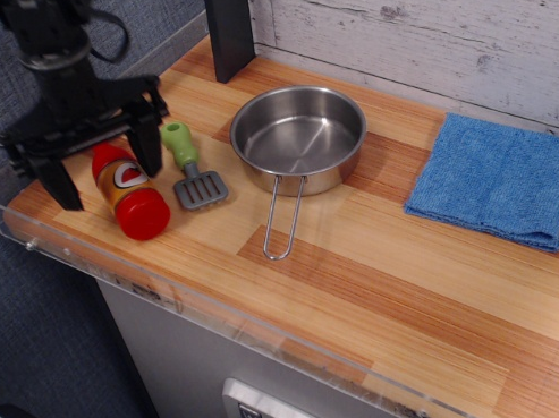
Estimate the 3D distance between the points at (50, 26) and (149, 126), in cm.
9.2
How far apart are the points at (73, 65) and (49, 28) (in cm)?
2.2
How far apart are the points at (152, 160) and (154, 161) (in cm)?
0.2
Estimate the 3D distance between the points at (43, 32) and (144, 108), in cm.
8.5
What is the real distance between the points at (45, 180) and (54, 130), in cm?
3.4
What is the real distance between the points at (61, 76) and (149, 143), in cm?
7.6
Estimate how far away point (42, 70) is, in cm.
37.8
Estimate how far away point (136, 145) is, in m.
0.473
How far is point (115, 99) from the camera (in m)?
0.428
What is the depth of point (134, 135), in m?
0.463
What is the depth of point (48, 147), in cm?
42.7
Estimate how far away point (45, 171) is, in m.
0.420
